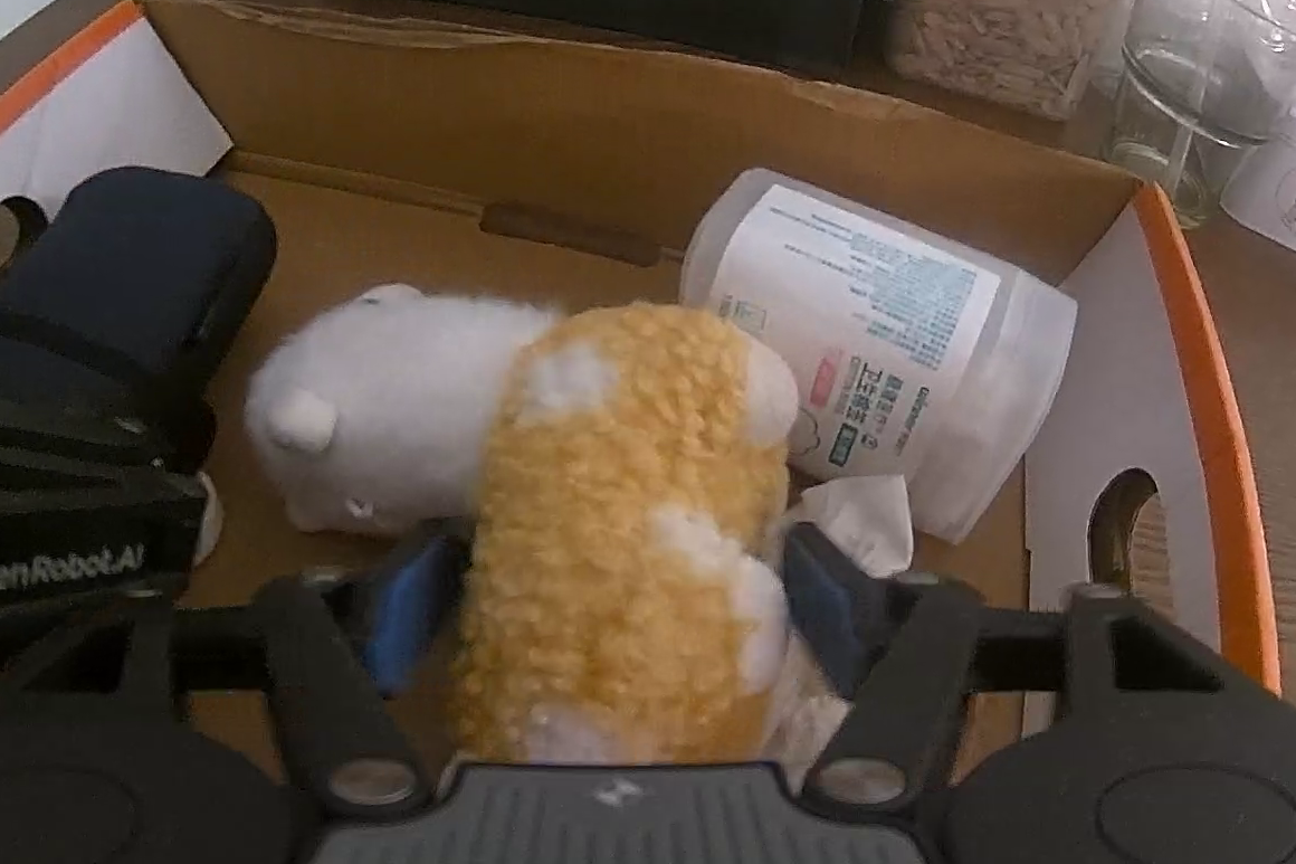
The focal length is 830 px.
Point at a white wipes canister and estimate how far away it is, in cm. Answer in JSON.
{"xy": [888, 340], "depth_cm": 16.1}
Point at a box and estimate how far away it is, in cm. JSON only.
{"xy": [1212, 429], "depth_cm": 13.9}
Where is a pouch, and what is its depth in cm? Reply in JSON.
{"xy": [151, 250], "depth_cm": 18.9}
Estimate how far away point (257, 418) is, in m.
0.160
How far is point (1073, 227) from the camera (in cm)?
20.7
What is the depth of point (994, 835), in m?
0.047
